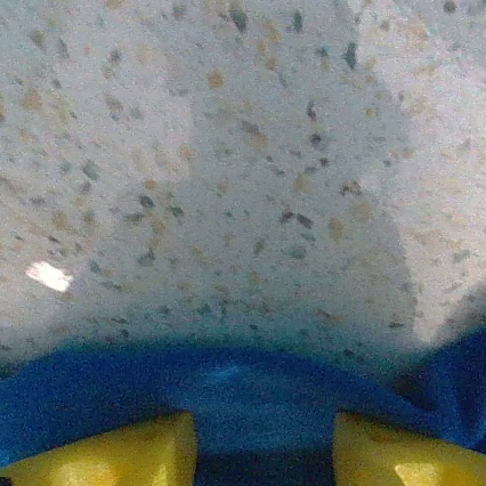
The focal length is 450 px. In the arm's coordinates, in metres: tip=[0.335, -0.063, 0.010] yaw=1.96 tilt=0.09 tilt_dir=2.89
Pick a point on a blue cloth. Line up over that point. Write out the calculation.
Blue cloth: at (257, 391)
Where the gripper would land: (262, 434)
Offset right in the image ≈ -0.001 m
Offset up in the image ≈ 0.014 m
Image right, in the arm's axes = (cos(yaw), sin(yaw)) = (cos(1.96), sin(1.96)) = (-0.379, 0.925)
Image up, in the arm's axes = (-sin(yaw), cos(yaw)) = (-0.925, -0.379)
Move = offset right × image right + offset up × image up = -0.001 × (-0.379, 0.925) + 0.014 × (-0.925, -0.379) = (-0.013, -0.006) m
Goal = tip + move = (0.335, -0.063) + (-0.013, -0.006) = (0.322, -0.069) m
Distance to move = √((-0.013)² + (-0.006)²) = 0.014 m
Already lined up (within 0.02 m)? 0.014 < 0.02, so yes
